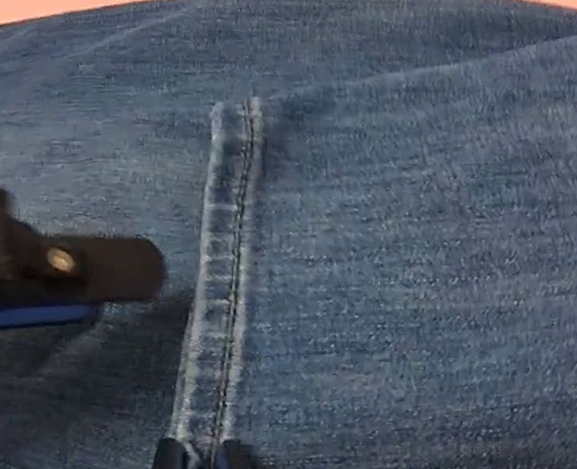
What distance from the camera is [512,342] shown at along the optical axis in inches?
5.29

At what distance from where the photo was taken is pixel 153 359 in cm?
15.3

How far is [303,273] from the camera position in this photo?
0.157 metres

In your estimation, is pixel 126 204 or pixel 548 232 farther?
pixel 126 204

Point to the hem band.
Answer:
(227, 257)

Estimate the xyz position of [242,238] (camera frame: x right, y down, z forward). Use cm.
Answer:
(-1.3, 0.1, 16.6)

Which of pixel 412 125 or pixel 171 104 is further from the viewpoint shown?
pixel 171 104

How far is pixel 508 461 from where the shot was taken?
12.0cm

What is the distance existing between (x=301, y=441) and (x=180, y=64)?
0.181 m

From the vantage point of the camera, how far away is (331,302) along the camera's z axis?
0.151m

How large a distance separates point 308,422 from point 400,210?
0.064m

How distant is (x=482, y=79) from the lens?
0.180m

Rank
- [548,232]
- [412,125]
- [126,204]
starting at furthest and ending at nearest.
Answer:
[126,204]
[412,125]
[548,232]

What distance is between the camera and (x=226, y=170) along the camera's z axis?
18.0cm

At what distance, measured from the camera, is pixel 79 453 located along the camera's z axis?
141 millimetres

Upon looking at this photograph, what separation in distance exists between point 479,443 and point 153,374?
3.37 inches

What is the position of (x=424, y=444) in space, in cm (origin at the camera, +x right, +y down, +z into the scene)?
(3.2, 4.7, 12.6)
